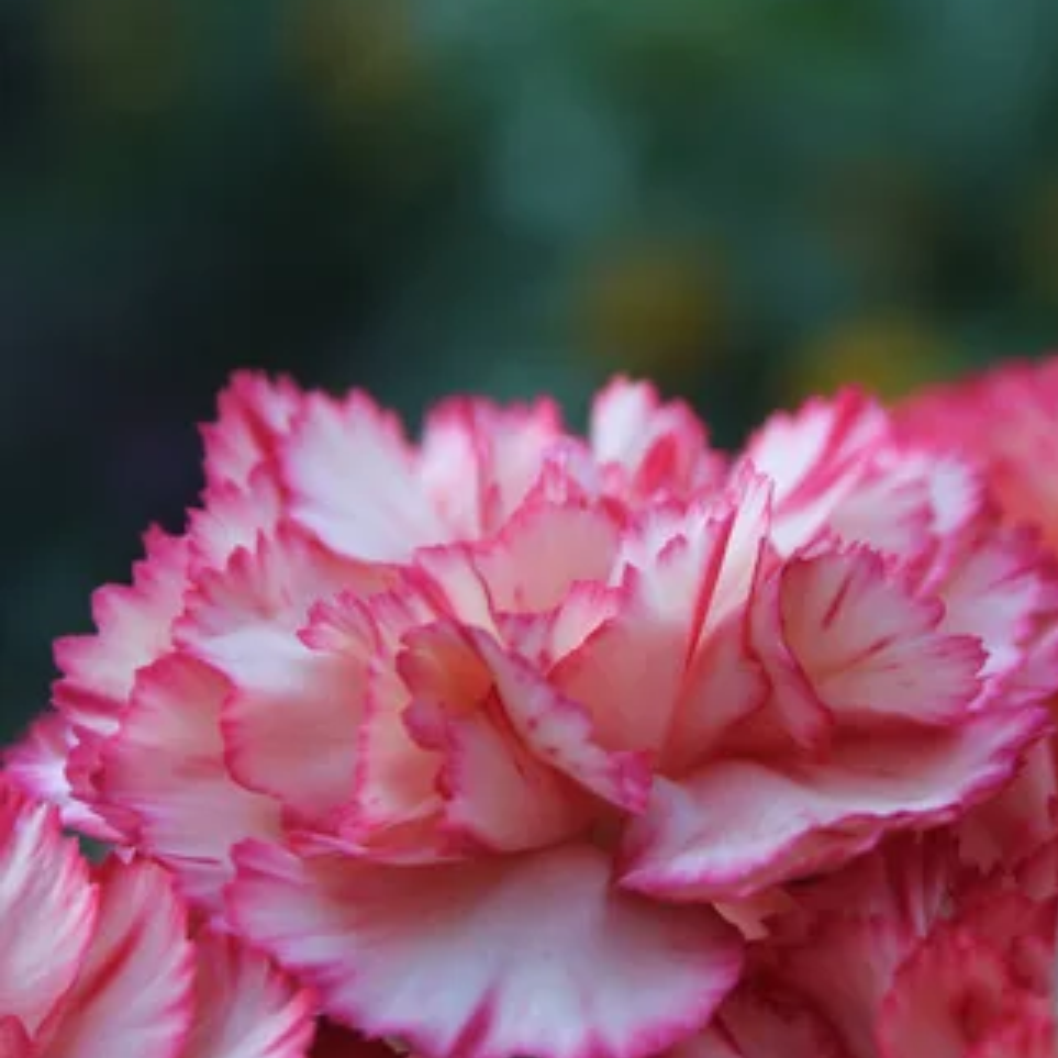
i need the depth for point (136, 743) 28.3 centimeters
camera to the ruffled petal @ (489, 957) distance pls 27.2 centimeters
Length of the straight line joining the pink and white carnation @ (548, 703) and the ruffled petal @ (489, 957)? 1.5 centimeters
Let me know whether the pink and white carnation @ (548, 703) is farther from the camera than 20 centimeters. yes
Give the depth of point (927, 627) relative to the camera. 28.5 centimeters
Guess how far point (258, 581) is from the lens. 29.0 centimeters
How far does point (258, 581) sit from point (927, 627)? 4.1 centimeters
